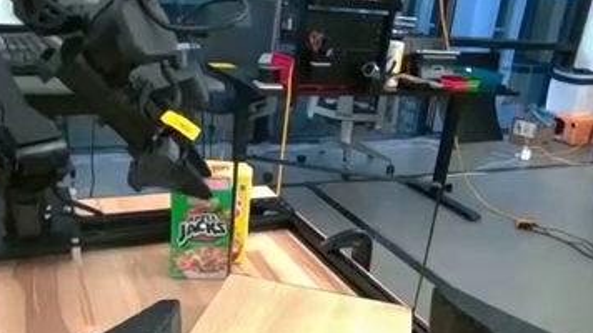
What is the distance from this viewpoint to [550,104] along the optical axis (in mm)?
5410

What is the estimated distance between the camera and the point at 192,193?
23.03 inches

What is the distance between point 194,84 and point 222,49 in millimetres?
2949

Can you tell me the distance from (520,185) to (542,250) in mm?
1175

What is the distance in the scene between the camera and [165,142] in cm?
53.0

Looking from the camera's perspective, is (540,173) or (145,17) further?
(540,173)

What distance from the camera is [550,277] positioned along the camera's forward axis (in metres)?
2.75

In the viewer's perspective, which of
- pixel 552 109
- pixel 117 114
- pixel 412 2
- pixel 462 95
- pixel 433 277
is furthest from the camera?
pixel 552 109

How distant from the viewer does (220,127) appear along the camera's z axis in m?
3.59

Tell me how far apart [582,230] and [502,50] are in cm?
217.3

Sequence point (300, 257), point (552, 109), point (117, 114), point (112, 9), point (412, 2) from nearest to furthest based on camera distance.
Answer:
point (112, 9) < point (117, 114) < point (300, 257) < point (412, 2) < point (552, 109)

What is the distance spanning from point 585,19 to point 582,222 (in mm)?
2571

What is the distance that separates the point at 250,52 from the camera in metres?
3.48

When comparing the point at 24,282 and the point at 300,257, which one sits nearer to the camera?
the point at 24,282

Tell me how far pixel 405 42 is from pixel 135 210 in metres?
2.58

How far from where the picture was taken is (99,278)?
0.63 m

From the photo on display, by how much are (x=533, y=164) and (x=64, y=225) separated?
4642 mm

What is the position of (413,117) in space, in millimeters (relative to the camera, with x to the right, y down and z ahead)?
(1026, -423, 4926)

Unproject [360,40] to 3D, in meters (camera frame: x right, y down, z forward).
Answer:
(0.296, -0.587, 2.646)

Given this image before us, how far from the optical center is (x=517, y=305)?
2439mm

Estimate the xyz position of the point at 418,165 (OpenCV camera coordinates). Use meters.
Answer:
(0.918, 0.002, 4.193)

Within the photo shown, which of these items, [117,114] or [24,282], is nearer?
[117,114]

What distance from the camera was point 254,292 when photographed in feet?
1.80
